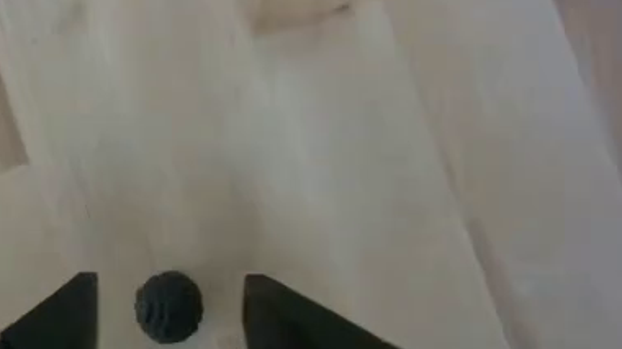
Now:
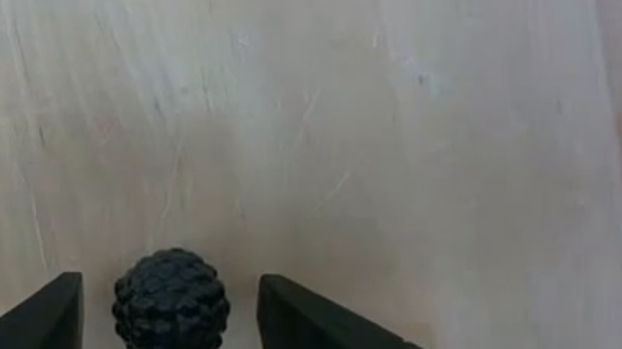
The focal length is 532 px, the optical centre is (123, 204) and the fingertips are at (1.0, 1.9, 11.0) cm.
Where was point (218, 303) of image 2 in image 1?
[195, 299]
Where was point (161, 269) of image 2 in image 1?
[161, 282]
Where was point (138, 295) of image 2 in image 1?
[147, 298]
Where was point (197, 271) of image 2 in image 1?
[182, 281]
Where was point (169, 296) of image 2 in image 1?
[166, 297]
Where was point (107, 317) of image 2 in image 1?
[130, 311]
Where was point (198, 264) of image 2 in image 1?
[183, 277]
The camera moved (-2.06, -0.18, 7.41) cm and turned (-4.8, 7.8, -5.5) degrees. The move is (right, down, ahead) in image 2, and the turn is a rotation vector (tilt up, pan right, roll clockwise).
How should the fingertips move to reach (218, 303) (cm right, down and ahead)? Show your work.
In image 1: (195, 299)
Lens distortion: small
With the camera's turn undone = (195, 299) rotated by (4.8, -7.8, 5.5) degrees = (115, 256)
Parallax in x = 115 - 218 = -103 px
Pixels from centre = 115 - 123 = -8 px
Depth = (focal length * move right - pixels from centre * move ahead) / parallax = (532 * (-2.06) - (-8) * 7.41) / (-103) = (-1095.92 - (-59.28)) / (-103) = -1036.64 / (-103) = 10.1 cm
Right of the camera = (x - centre x) * depth / focal length = (218 - 123) * 10.1 / 532 = 1.8 cm
Down from the camera = (y - centre y) * depth / focal length = (303 - 204) * 10.1 / 532 = 1.9 cm
Offset = (right, down, depth) - fingertips = (1.8, 1.9, 10.1) - (1.0, 1.9, 11.0) = (0.8, 0.0, -0.9) cm
Between the fingers? yes
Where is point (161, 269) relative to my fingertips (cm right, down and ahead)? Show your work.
In image 1: (161, 282)
Lens distortion: small
With the camera's turn undone = (161, 282) rotated by (4.8, -7.8, 5.5) degrees = (83, 237)
Parallax in x = 83 - 161 = -78 px
Pixels from centre = 83 - 123 = -40 px
Depth = (focal length * move right - pixels from centre * move ahead) / parallax = (532 * (-2.06) - (-40) * 7.41) / (-78) = (-1095.92 - (-296.4)) / (-78) = -799.52 / (-78) = 10.3 cm
Right of the camera = (x - centre x) * depth / focal length = (161 - 123) * 10.3 / 532 = 0.7 cm
Down from the camera = (y - centre y) * depth / focal length = (269 - 204) * 10.3 / 532 = 1.3 cm
Offset = (right, down, depth) - fingertips = (0.7, 1.3, 10.3) - (1.0, 1.9, 11.0) = (-0.3, -0.6, -0.7) cm
Between the fingers? yes
